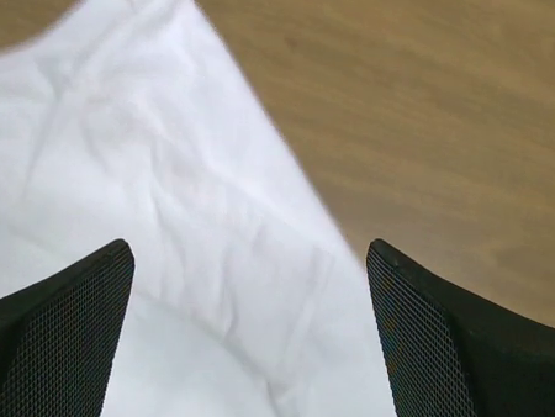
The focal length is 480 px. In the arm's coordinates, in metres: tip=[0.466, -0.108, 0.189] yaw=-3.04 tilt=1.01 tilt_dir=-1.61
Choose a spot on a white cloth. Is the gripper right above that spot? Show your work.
White cloth: at (120, 126)
Where the gripper would land: (202, 251)
Offset right in the picture ≈ -0.053 m
Offset up in the picture ≈ 0.080 m
Picture right, in the arm's axes = (cos(yaw), sin(yaw)) = (cos(-3.04), sin(-3.04)) = (-0.995, -0.101)
Picture up, in the arm's axes = (-sin(yaw), cos(yaw)) = (0.101, -0.995)
Move = offset right × picture right + offset up × picture up = -0.053 × (-0.995, -0.101) + 0.080 × (0.101, -0.995) = (0.061, -0.074) m
Target = tip + move = (0.466, -0.108) + (0.061, -0.074) = (0.527, -0.182) m
Length of the move = √(0.061² + (-0.074)²) = 0.096 m
Lined up (within 0.02 m)? 0.096 ≥ 0.02, so no
